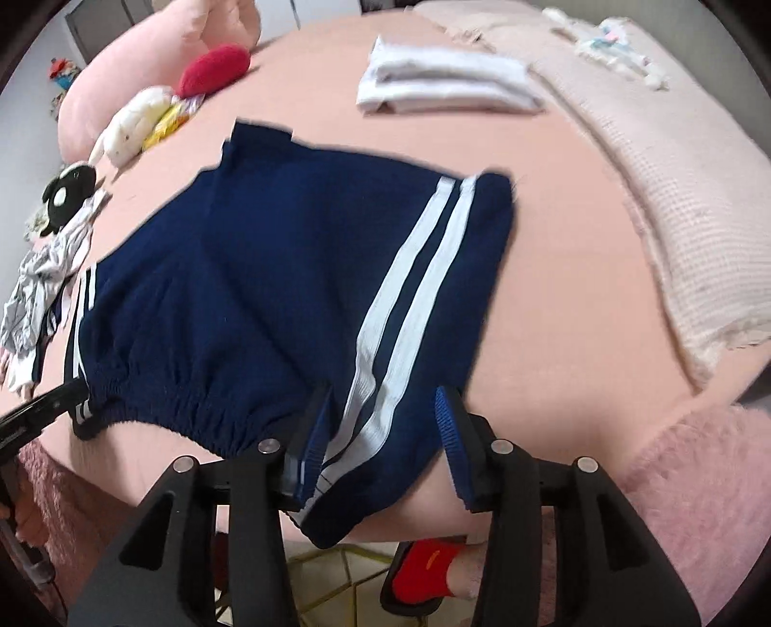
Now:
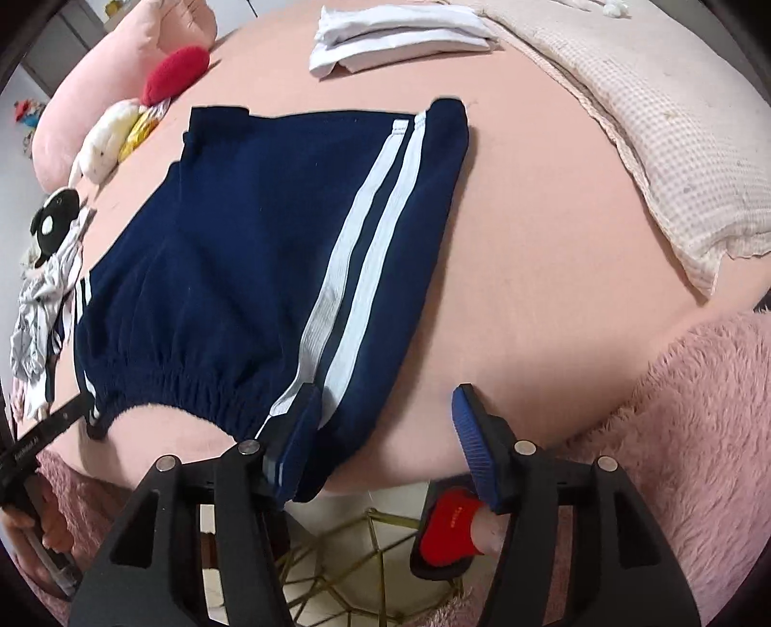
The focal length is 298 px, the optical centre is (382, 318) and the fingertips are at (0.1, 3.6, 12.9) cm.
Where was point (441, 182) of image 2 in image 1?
[485, 257]
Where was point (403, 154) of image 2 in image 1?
[447, 218]
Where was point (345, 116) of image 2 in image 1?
[390, 164]
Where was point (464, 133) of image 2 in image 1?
[508, 212]
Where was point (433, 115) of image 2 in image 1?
[481, 188]
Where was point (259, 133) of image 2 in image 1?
[300, 161]
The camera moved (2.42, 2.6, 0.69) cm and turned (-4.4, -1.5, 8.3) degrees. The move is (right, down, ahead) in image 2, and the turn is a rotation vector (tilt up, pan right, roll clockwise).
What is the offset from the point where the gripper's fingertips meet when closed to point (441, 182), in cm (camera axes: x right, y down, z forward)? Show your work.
In image 1: (485, 257)
Lens distortion: too large to triangulate
Estimated depth ~ 16.0 cm
Right of the camera ~ 3.5 cm
Down from the camera ~ -8.0 cm
From the fingertips = (right, down, depth) - fingertips = (3.5, -8.0, 16.0) - (0.1, 3.6, 12.9) = (3.4, -11.6, 3.1) cm
Would the fingertips close on that exact spot? no
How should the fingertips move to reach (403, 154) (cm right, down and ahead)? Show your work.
In image 1: (447, 218)
Lens distortion: large, but it has little effect on this depth
With the camera's turn undone = (447, 218) rotated by (4.4, 1.5, -8.3) degrees = (440, 182)
Disparity in x = 440 - 403 = 37 px
Pixels from centre = 440 - 382 = 58 px
Depth = (focal length * move right - pixels from centre * move ahead) / disparity = (298 * 2.42 - 58 * 0.69) / 37 = (721.16 - 40.02) / 37 = 681.14 / 37 = 18.4 cm
Right of the camera ~ 1.4 cm
Down from the camera ~ -11.4 cm
From the fingertips = (right, down, depth) - fingertips = (1.4, -11.4, 18.4) - (0.1, 3.6, 12.9) = (1.3, -15.0, 5.5) cm
Would the fingertips close on that exact spot? no
